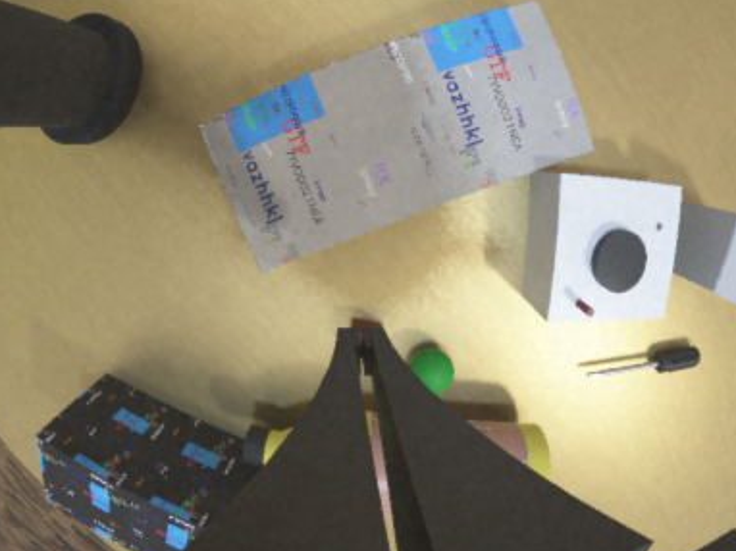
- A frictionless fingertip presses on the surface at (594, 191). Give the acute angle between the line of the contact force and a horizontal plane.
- 90 degrees.
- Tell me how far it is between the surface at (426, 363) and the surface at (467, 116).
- 0.134 m.
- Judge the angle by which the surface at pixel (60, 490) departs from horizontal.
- 0 degrees.
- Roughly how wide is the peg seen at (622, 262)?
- 0.033 m.
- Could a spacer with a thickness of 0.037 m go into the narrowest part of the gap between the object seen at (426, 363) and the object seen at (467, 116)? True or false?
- True.
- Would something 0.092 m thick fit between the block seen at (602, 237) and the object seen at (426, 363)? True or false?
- False.
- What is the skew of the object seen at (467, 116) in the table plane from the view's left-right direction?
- 21 degrees.
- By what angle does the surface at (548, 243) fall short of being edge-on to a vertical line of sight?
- 2 degrees.
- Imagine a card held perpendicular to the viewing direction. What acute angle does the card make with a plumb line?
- 74 degrees.
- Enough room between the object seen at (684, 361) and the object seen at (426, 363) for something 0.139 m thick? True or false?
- False.
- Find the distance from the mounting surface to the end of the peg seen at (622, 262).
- 0.007 m.
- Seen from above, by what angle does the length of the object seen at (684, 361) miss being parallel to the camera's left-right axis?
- 4 degrees.
